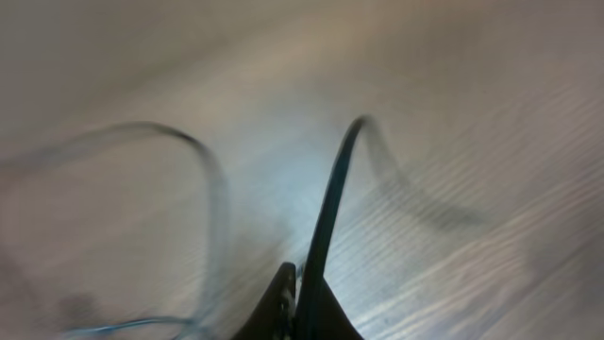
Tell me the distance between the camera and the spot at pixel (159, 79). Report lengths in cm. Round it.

roughly 41 cm

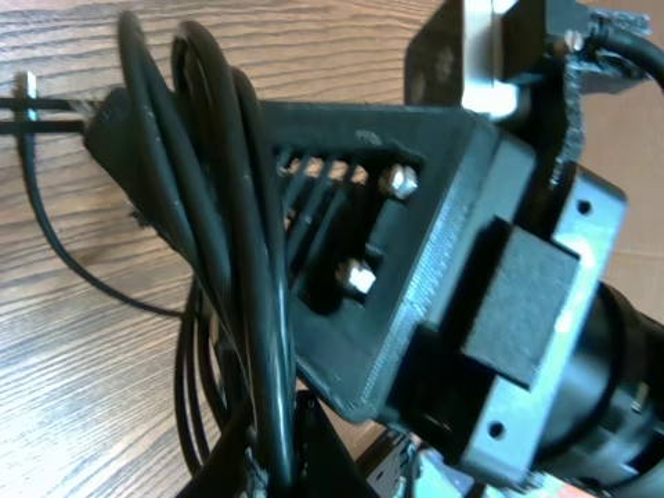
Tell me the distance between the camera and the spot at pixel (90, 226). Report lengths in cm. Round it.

roughly 25 cm

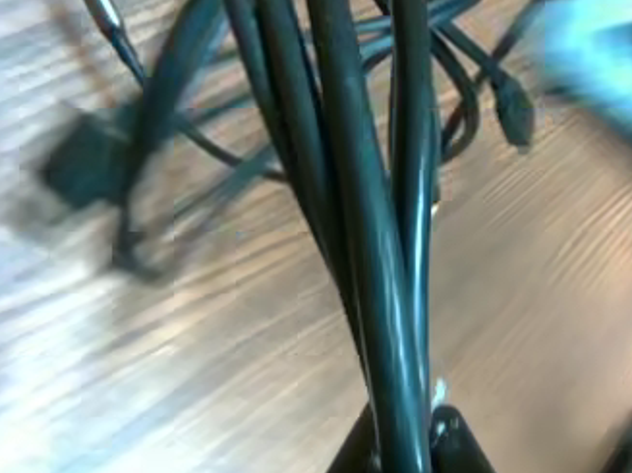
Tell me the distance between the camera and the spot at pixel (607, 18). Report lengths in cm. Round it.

roughly 13 cm

